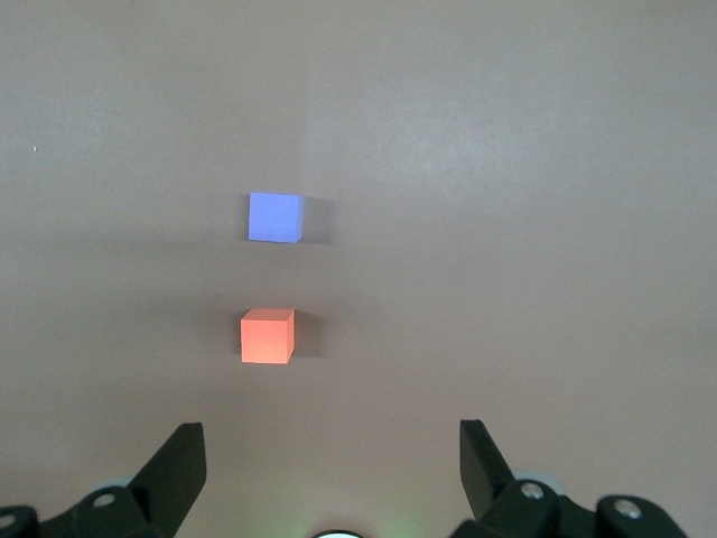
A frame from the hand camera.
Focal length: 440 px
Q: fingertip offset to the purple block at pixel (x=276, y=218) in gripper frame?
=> left 9.4 cm / up 8.1 cm / forward 40.2 cm
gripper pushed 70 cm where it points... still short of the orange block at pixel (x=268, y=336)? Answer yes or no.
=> no
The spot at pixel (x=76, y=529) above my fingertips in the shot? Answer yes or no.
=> no
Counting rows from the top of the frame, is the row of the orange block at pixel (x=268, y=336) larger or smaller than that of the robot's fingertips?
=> smaller
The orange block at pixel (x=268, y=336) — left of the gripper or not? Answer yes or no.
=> yes
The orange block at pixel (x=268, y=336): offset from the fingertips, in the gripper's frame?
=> left 11.0 cm / down 7.7 cm / forward 41.3 cm
